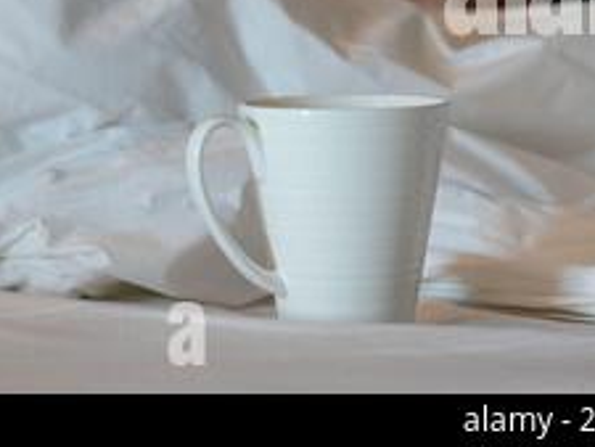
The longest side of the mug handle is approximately 0.08 metres.
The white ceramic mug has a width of 0.10 metres.
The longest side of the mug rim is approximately 0.09 metres.
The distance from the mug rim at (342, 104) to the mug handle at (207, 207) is 0.08 metres.
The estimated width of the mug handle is 0.03 metres.
